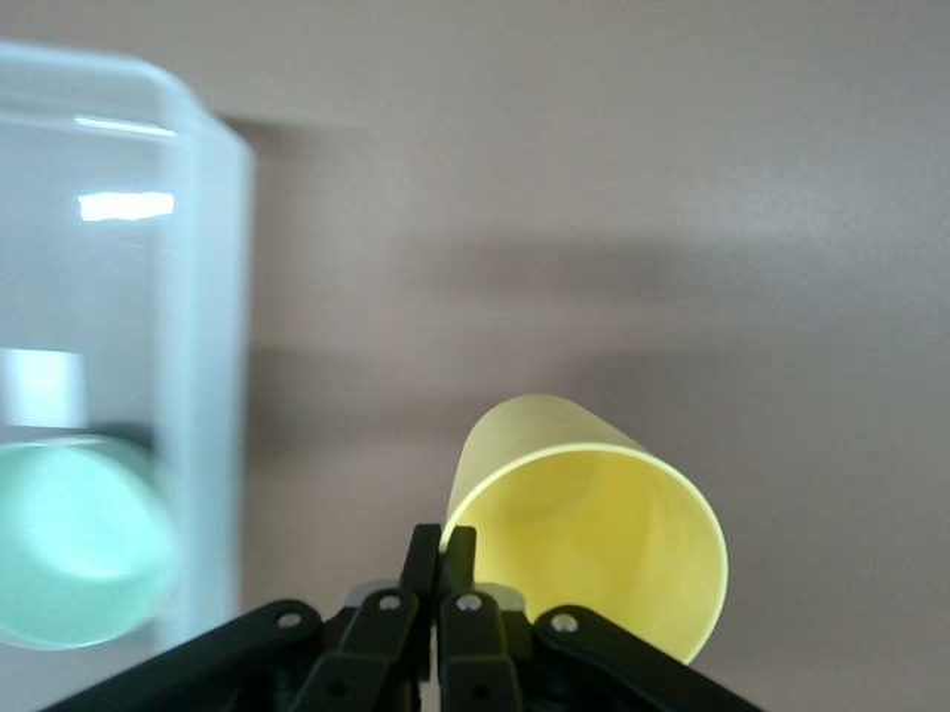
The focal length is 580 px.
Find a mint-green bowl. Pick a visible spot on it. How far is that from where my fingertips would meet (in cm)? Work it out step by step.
Where the fingertips would meet: pixel (443, 579), depth ≈ 16.4 cm
Mint-green bowl: pixel (70, 551), depth ≈ 34.9 cm
Ahead = object depth - fingertip depth = 34.9 - 16.4 = 18.5 cm
Right of the fingertips ≈ -24.0 cm
Down from the fingertips ≈ 5.3 cm
Total distance = sqrt(ahead^2 + right^2 + down^2) = sqrt(18.5^2 + (-24.0)^2 + 5.3^2) = 30.8 cm
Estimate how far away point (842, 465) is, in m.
0.366
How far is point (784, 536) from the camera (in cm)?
37.4
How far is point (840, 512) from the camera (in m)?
0.373
